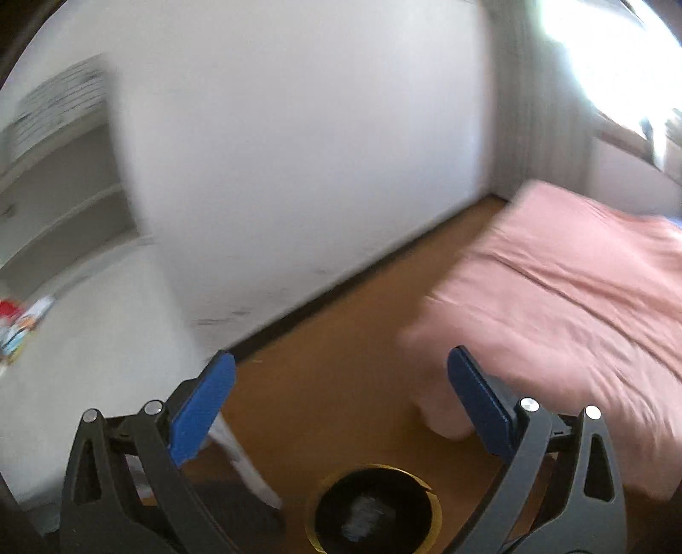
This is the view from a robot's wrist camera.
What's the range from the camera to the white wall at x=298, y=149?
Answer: It's roughly 823mm from the lens.
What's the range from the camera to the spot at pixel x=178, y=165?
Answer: It's roughly 572mm from the lens.
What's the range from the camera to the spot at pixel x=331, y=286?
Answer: It's roughly 1248mm from the lens.
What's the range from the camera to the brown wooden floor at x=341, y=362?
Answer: It's roughly 1015mm from the lens.
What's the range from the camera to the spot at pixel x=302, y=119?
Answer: It's roughly 778mm from the lens.
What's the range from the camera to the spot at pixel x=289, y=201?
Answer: It's roughly 898mm from the lens.
